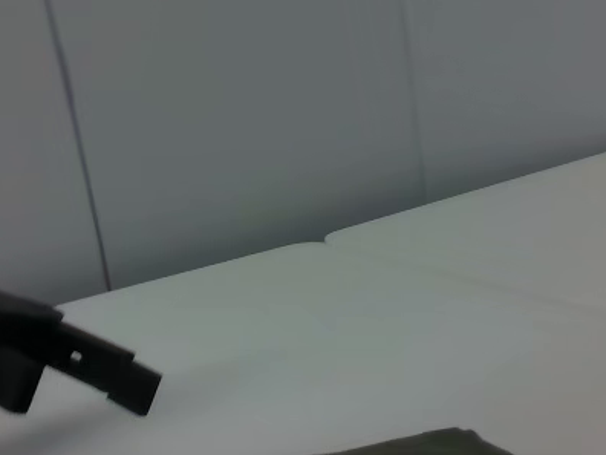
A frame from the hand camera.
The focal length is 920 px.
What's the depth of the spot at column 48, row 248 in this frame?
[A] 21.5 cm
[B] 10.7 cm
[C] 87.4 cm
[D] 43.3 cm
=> [C]
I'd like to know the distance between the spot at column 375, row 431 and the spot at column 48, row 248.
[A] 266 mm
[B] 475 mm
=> [B]
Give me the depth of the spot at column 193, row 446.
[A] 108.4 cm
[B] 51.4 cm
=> [B]
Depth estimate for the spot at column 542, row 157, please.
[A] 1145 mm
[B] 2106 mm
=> [A]
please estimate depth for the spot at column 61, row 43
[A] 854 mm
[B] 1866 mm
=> [A]
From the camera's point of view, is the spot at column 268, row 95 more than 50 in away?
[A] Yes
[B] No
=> [B]
